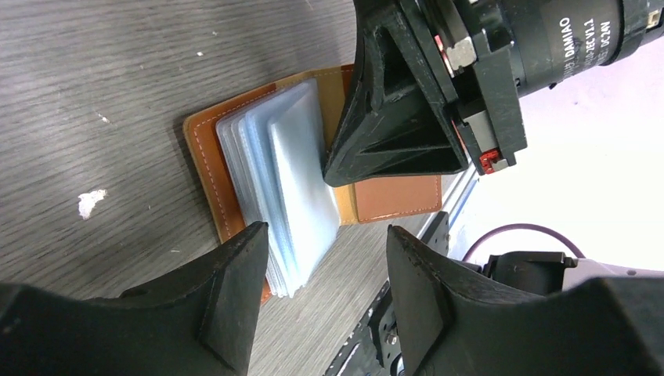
Question: You're trying to reach the black wedge. Move left or right?
Answer: right

Question: From the wrist camera view, how far is the white crumb from the fingertips? [centimetres] Digits only.
Answer: 8.7

Question: What's the remaining forward stroke to the black wedge? [centimetres] Digits only.
Answer: 3.8

